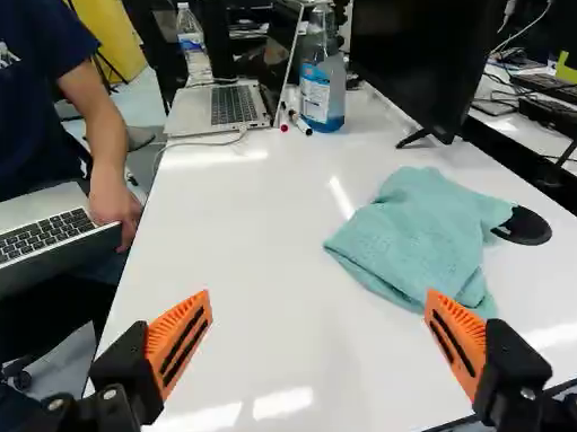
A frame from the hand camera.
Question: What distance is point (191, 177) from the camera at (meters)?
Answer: 0.477 meters.

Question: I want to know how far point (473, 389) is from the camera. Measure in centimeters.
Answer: 10.9 centimeters.

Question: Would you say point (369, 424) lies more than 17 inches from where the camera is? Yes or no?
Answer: No.

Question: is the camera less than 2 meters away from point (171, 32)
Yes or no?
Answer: Yes.

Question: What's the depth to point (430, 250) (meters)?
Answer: 0.288 meters.

